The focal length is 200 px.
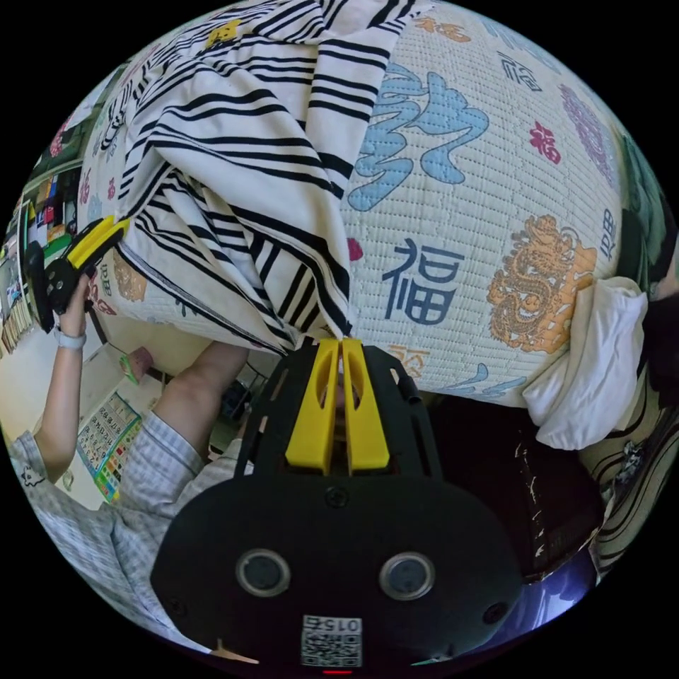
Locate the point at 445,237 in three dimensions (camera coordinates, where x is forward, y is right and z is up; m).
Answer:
(0.151, 0.100, 0.097)

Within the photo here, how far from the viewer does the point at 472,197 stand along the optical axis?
12.3 centimetres

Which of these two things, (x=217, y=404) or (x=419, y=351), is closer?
(x=419, y=351)

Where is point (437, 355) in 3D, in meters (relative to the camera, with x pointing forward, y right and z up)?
(0.221, 0.122, -0.014)

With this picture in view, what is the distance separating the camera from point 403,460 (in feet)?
0.186

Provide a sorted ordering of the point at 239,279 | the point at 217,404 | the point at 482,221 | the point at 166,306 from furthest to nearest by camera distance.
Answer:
the point at 217,404 > the point at 166,306 > the point at 239,279 > the point at 482,221

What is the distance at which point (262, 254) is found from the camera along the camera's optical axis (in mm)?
177

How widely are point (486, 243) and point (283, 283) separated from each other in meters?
0.204

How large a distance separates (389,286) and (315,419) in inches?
6.23

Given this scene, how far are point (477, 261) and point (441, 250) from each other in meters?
0.039

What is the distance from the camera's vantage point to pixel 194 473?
0.940ft

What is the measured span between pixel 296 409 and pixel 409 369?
0.648 ft

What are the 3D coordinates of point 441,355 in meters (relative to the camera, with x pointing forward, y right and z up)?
(0.219, 0.127, -0.014)

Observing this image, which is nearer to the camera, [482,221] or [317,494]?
[317,494]

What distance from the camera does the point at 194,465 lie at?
29.5 cm

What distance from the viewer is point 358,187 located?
5.67 inches

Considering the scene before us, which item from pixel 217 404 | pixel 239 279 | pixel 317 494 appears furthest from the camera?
pixel 217 404

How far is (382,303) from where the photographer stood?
0.201m

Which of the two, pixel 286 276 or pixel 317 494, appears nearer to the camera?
pixel 317 494

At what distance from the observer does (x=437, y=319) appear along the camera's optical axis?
0.197m

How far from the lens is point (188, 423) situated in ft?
1.069

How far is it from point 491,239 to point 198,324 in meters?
0.402

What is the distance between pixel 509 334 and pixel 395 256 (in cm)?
16.6
